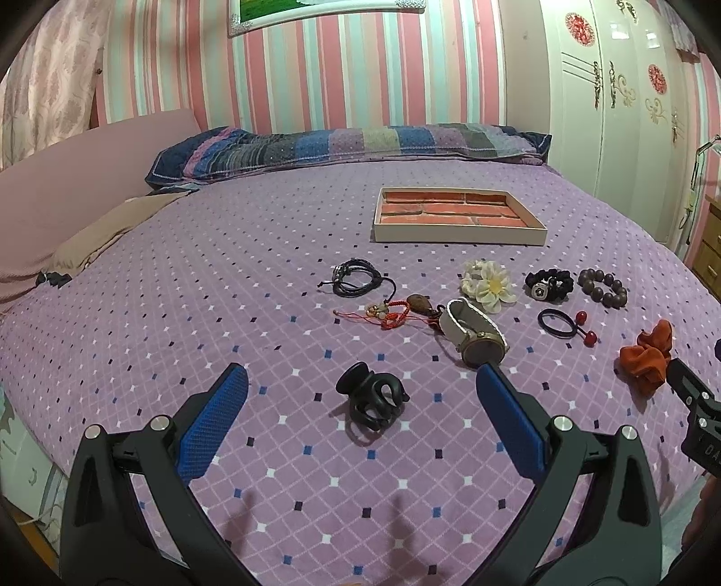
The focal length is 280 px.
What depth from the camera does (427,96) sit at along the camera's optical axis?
1.489 meters

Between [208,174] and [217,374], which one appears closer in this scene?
[217,374]

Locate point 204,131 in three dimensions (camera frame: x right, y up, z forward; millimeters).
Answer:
(-1197, 1203, 1656)

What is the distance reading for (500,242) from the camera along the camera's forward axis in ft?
1.511

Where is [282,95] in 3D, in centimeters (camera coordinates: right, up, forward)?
(-53.5, 132.1, 153.1)

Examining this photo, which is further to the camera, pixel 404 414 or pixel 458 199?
pixel 458 199

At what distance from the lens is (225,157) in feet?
4.056

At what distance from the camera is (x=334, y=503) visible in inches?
6.40

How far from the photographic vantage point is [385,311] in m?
0.320

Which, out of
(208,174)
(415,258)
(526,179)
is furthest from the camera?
(208,174)

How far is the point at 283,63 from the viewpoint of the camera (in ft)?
4.558

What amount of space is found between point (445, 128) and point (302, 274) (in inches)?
48.40

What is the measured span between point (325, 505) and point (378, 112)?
1948mm

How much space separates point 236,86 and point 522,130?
1.955 meters

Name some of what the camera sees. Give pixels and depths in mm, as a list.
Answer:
- bed (225, 271): 439 mm

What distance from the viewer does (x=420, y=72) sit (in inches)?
54.87

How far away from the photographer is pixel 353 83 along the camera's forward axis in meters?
1.475

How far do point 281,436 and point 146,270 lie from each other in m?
0.502
